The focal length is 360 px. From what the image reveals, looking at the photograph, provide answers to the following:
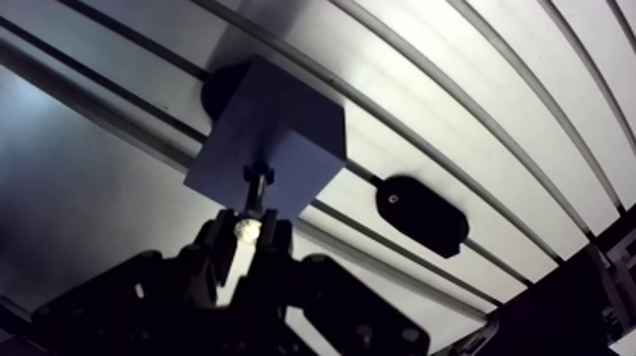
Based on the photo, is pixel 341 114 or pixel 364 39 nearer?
pixel 364 39

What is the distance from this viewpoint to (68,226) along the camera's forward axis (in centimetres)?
34.7

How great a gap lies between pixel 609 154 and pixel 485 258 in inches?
6.88

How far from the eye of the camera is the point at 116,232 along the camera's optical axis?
13.55 inches

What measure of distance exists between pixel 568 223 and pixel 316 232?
0.897 feet

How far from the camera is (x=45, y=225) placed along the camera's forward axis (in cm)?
35.0

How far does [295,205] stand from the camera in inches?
8.97

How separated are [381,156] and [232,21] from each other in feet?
0.503

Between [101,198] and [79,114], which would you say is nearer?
[79,114]

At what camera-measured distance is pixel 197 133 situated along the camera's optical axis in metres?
0.286

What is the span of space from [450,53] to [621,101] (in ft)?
0.585

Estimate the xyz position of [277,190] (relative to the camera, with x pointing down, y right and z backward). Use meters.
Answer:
(0.002, -0.022, -0.221)

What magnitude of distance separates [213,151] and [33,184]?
0.270m

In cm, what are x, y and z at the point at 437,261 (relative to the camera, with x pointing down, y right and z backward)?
(7.8, 13.0, -36.1)

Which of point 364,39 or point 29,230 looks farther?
point 29,230

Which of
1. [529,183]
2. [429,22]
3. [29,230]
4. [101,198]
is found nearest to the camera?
[429,22]

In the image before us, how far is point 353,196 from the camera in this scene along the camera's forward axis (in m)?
0.311

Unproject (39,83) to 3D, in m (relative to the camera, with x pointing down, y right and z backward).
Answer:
(-0.091, -0.239, -0.239)

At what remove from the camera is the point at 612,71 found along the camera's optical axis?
0.704ft

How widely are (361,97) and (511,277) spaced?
0.948ft

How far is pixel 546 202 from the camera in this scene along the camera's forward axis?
30.4 cm

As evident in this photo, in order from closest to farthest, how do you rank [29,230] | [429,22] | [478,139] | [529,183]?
[429,22] < [478,139] < [529,183] < [29,230]

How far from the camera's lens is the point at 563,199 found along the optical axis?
0.311 meters
